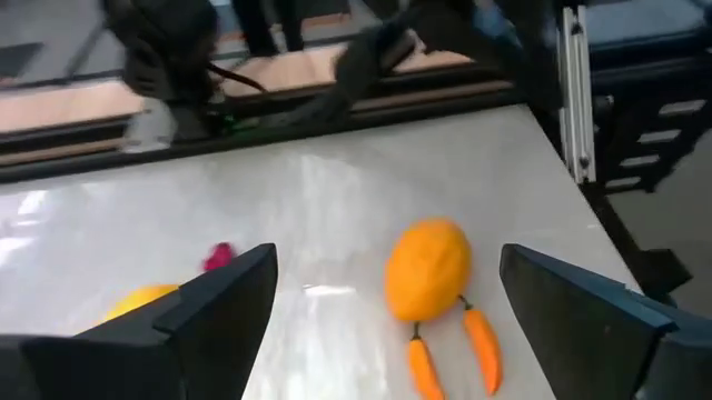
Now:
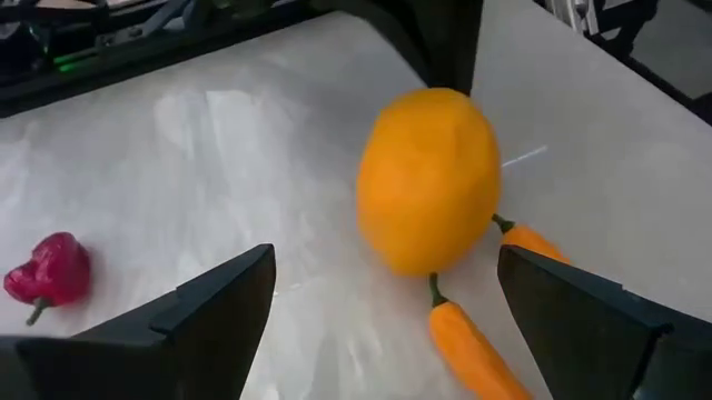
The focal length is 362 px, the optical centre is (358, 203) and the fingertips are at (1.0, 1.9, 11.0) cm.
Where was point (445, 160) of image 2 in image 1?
[431, 268]
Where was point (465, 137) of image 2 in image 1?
[445, 257]
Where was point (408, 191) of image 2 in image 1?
[412, 280]
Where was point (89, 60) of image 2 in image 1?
[252, 131]
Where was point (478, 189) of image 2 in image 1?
[450, 285]
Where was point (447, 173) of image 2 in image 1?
[432, 276]
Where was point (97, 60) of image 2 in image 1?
[256, 132]
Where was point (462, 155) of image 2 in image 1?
[439, 267]
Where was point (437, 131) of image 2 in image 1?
[431, 252]
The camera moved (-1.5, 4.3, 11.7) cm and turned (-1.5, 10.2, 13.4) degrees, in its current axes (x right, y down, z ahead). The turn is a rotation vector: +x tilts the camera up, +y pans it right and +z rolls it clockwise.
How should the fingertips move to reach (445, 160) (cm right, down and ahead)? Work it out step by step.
In image 1: (431, 268)
Lens distortion: small
Corrected for the turn = (431, 268) rotated by (1.5, -10.2, -13.4) degrees = (378, 246)
Shift in y = 246 - 160 = 86 px
Pixels from centre = 246 - 203 = 43 px
Depth = (focal length * move down - pixels from centre * move ahead) / shift = (362 * 4.3 - 43 * 11.7) / 86 = (1556.6 - 503.1) / 86 = 1053.5 / 86 = 12.2 cm
Right of the camera = (x - centre x) * depth / focal length = (445 - 358) * 12.2 / 362 = 2.9 cm
Down from the camera = (y - centre y) * depth / focal length = (160 - 203) * 12.2 / 362 = -1.4 cm
Offset = (right, down, depth) - fingertips = (2.9, -1.4, 12.2) - (1.0, 1.9, 11.0) = (1.9, -3.3, 1.2) cm
Between the fingers? no
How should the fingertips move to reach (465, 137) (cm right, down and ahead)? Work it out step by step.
In image 1: (445, 257)
Lens distortion: small
Corrected for the turn = (445, 257) rotated by (1.5, -10.2, -13.4) degrees = (388, 232)
Shift in y = 232 - 137 = 95 px
Pixels from centre = 232 - 203 = 29 px
Depth = (focal length * move down - pixels from centre * move ahead) / shift = (362 * 4.3 - 29 * 11.7) / 95 = (1556.6 - 339.3) / 95 = 1217.3 / 95 = 12.8 cm
Right of the camera = (x - centre x) * depth / focal length = (465 - 358) * 12.8 / 362 = 3.8 cm
Down from the camera = (y - centre y) * depth / focal length = (137 - 203) * 12.8 / 362 = -2.3 cm
Offset = (right, down, depth) - fingertips = (3.8, -2.3, 12.8) - (1.0, 1.9, 11.0) = (2.8, -4.2, 1.8) cm
Between the fingers? no
